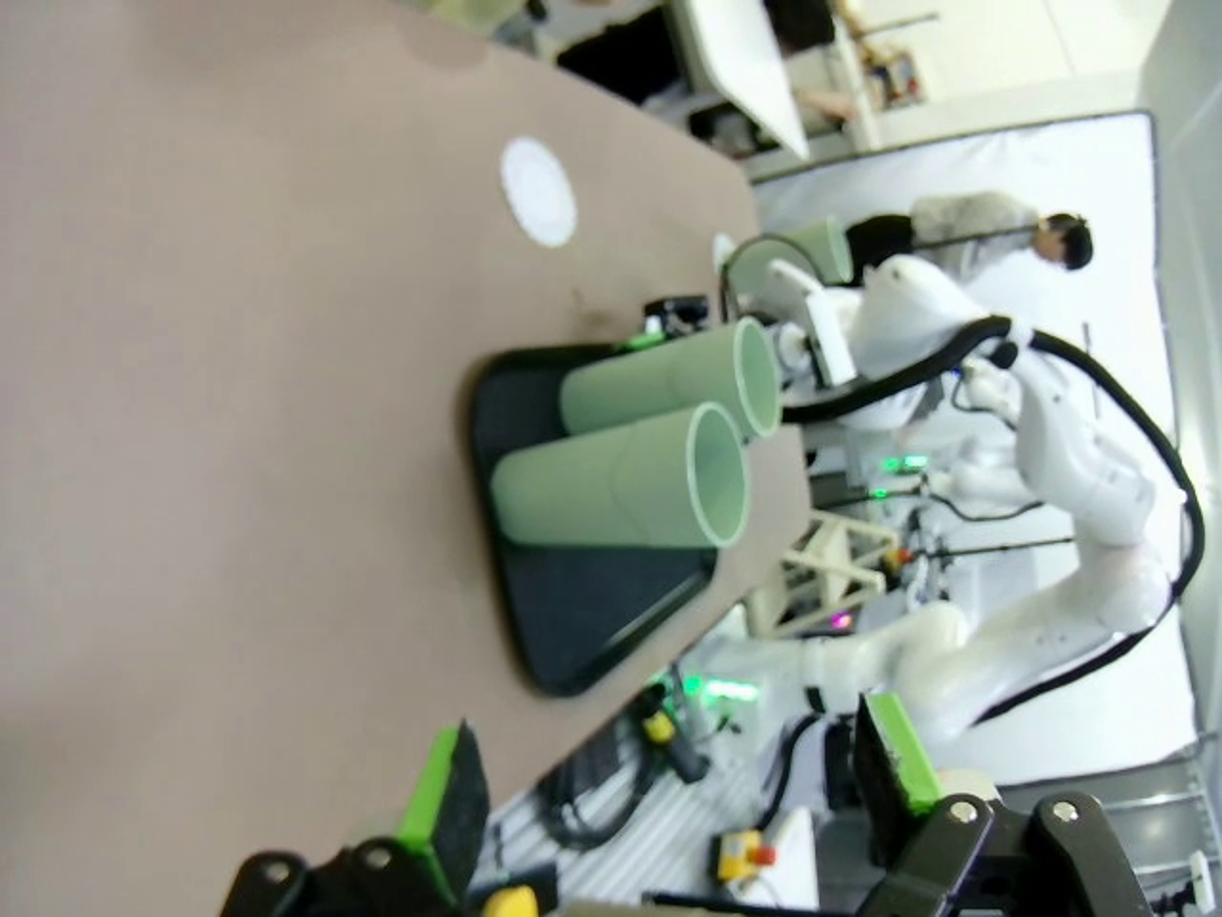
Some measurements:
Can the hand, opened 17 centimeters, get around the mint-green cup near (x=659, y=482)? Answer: yes
